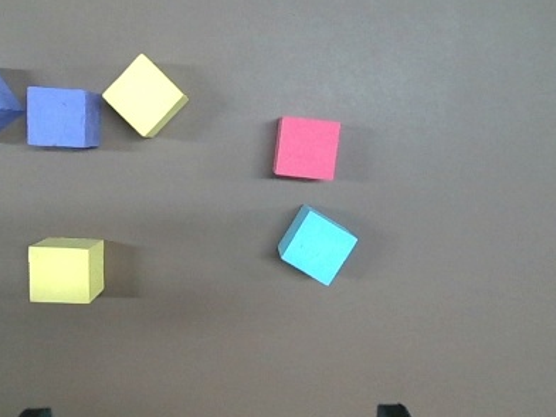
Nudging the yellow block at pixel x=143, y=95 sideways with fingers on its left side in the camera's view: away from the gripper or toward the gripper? toward the gripper
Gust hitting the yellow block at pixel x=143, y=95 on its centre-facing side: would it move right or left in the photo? left
